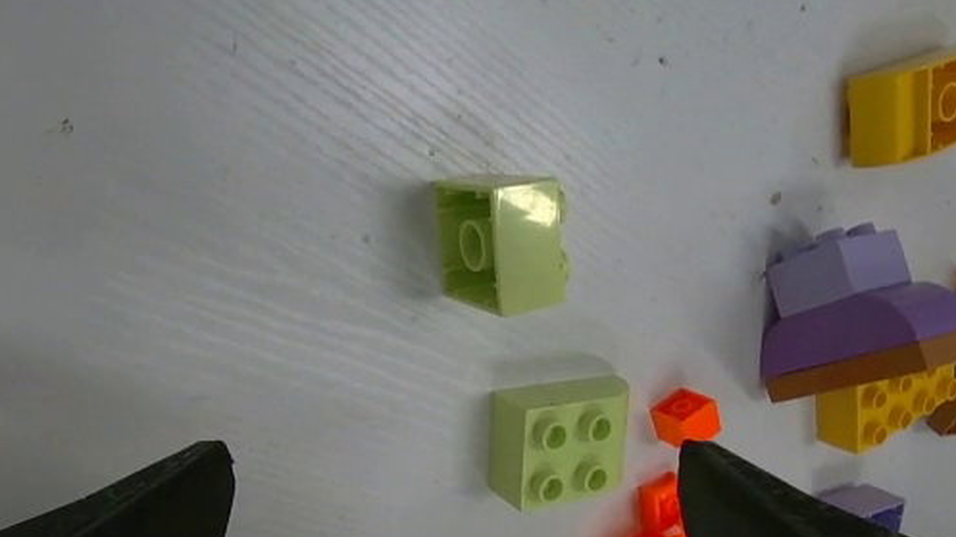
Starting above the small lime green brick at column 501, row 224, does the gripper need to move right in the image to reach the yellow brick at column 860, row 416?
Yes
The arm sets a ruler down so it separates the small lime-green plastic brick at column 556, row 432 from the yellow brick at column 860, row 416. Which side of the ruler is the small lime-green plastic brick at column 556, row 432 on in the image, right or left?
Left
